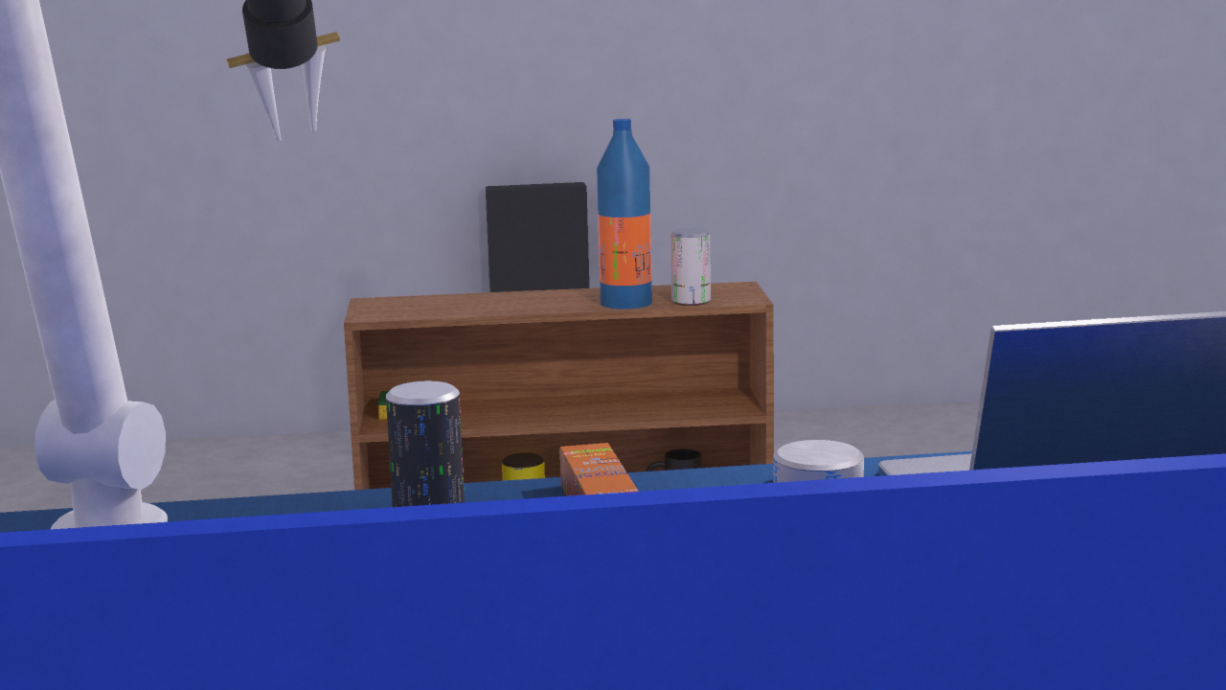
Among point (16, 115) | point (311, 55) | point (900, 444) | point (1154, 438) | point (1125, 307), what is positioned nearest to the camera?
point (16, 115)

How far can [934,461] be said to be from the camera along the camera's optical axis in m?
1.703

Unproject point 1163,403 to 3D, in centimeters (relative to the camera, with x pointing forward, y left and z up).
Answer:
(143.4, -44.8, -4.8)

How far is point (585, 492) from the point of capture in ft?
5.108

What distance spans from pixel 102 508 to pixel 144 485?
3.9cm

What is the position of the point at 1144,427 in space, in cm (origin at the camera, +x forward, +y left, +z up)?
(144.3, -43.6, -6.8)

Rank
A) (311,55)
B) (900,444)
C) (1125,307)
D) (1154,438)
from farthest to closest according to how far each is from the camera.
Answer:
(1125,307), (900,444), (311,55), (1154,438)

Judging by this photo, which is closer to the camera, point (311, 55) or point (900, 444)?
point (311, 55)

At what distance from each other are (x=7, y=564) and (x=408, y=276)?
160.86 inches

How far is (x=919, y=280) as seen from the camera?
5.010 m

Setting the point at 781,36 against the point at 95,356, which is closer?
the point at 95,356

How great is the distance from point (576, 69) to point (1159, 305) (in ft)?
5.978

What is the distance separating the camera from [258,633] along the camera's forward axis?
84.3 centimetres

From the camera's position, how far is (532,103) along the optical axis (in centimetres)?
479.4

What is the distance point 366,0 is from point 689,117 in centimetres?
92.7

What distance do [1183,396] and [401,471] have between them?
2.214ft

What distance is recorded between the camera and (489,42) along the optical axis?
4.744 metres

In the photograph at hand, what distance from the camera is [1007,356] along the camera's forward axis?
1.384 meters

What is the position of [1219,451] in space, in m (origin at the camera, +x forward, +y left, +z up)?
(1.469, -0.507, -0.089)

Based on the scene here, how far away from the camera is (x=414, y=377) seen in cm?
311.2

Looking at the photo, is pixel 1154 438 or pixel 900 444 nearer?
pixel 1154 438

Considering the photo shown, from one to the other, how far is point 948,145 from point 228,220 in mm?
2004

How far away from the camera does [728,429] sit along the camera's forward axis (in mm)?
3185
